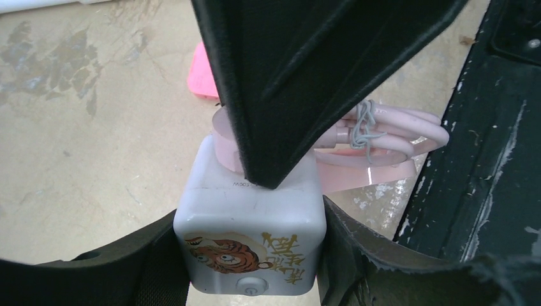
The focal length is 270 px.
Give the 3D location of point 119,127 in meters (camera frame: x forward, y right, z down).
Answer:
(0.318, -0.181, -0.033)

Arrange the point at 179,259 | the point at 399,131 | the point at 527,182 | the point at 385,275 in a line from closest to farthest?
the point at 385,275, the point at 179,259, the point at 399,131, the point at 527,182

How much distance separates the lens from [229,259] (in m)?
0.105

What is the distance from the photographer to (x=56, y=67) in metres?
0.339

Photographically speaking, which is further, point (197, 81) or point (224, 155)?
point (197, 81)

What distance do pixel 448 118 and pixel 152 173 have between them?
0.323 metres

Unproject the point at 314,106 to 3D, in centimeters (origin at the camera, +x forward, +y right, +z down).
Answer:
(8.0, 1.2, -1.4)

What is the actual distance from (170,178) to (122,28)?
0.663 ft

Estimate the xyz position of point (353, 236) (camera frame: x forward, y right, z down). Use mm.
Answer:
(87, 25, 26)

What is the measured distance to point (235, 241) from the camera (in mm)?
99

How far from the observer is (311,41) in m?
0.066

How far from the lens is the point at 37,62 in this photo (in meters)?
0.343

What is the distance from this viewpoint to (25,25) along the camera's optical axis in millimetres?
353

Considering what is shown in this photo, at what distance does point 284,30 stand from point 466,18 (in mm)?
334

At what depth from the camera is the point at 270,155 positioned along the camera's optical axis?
8.8 centimetres

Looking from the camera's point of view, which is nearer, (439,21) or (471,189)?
(439,21)

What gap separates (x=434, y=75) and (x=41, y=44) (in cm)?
47.6

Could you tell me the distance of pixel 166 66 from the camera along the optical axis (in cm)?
32.4

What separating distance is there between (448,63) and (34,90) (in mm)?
488

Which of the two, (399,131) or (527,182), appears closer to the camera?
(399,131)

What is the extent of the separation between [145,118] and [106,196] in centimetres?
9.8

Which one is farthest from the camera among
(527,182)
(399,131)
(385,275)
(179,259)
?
(527,182)

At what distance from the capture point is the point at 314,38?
66mm
